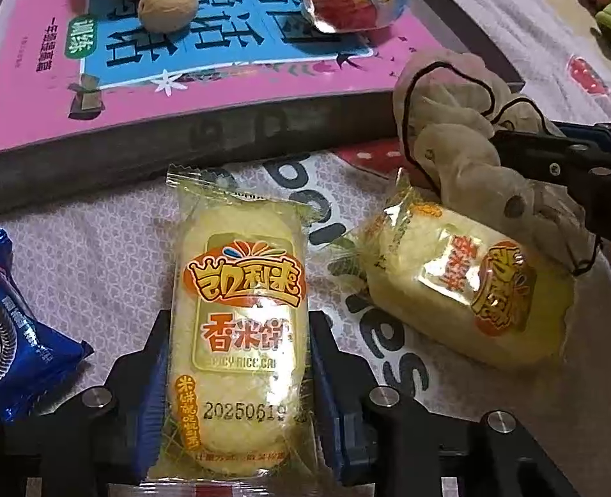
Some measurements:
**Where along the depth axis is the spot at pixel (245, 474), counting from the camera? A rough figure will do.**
~4 in

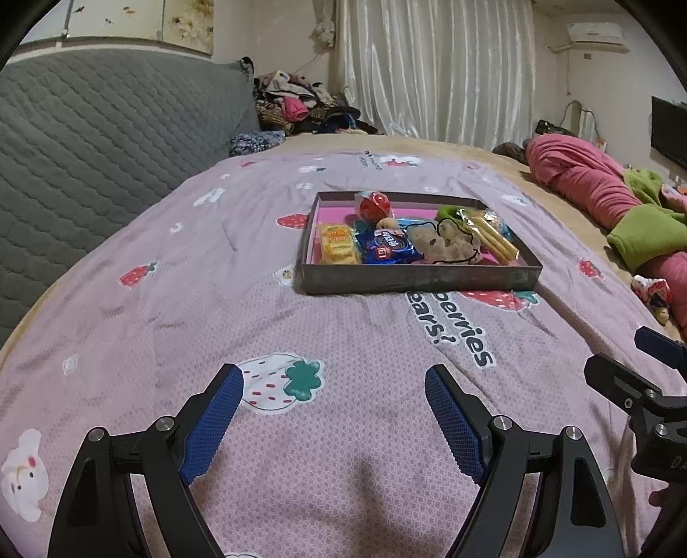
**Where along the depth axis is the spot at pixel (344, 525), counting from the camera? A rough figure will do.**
~4 in

